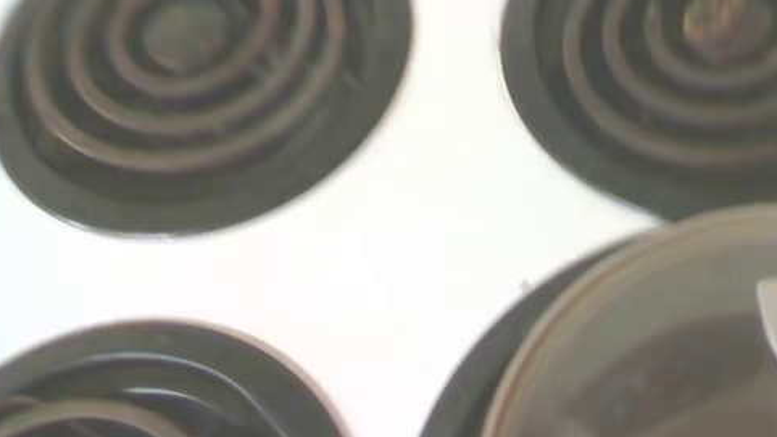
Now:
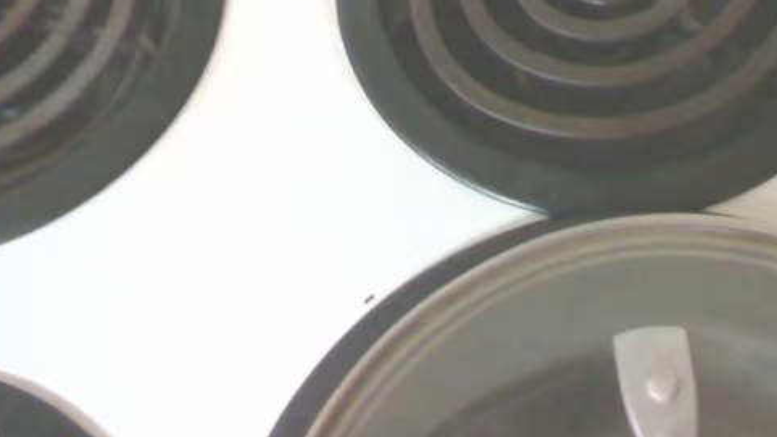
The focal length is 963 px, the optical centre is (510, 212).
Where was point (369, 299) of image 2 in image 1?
[524, 283]
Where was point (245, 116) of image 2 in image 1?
[426, 138]
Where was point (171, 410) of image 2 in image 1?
[365, 364]
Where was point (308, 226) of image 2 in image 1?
[475, 226]
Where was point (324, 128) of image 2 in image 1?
[489, 149]
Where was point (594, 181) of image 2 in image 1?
[711, 200]
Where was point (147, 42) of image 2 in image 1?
[349, 78]
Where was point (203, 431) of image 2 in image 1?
[390, 382]
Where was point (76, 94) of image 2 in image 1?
[294, 115]
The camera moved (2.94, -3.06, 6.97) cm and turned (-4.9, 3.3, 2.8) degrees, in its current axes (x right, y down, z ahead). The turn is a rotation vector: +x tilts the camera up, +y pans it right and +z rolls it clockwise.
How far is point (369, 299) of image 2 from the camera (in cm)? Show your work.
In image 1: (524, 283)
Lens distortion: small
Corrected for the turn = (524, 283) rotated by (4.9, -3.3, -2.8) degrees = (470, 201)
Parallax in x = 470 - 369 = 101 px
Pixels from centre = 470 - 510 = -40 px
Depth = (focal length * move right - pixels from centre * move ahead) / parallax = (963 * 2.94 - (-40) * 6.97) / 101 = (2831.22 - (-278.8)) / 101 = 3110.02 / 101 = 30.8 cm
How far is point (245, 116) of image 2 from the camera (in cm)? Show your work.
In image 1: (426, 138)
Lens distortion: small
Corrected for the turn = (426, 138) rotated by (4.9, -3.3, -2.8) degrees = (363, 59)
Parallax in x = 363 - 245 = 118 px
Pixels from centre = 363 - 510 = -147 px
Depth = (focal length * move right - pixels from centre * move ahead) / parallax = (963 * 2.94 - (-147) * 6.97) / 118 = (2831.22 - (-1024.59)) / 118 = 3855.81 / 118 = 32.7 cm
